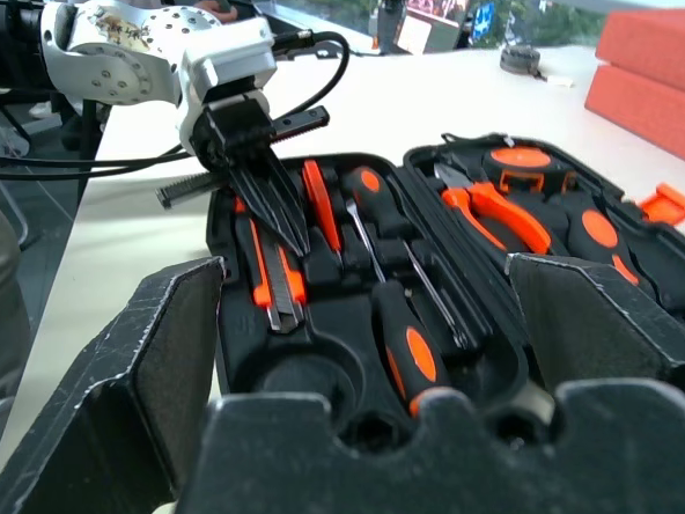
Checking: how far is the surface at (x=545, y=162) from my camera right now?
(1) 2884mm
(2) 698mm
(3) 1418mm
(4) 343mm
4

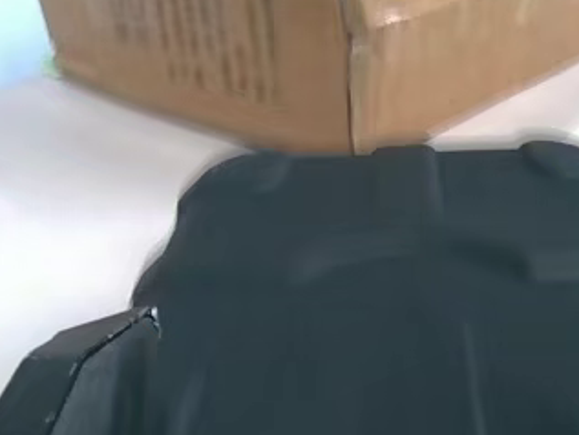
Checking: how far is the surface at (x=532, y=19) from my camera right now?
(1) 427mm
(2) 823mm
1

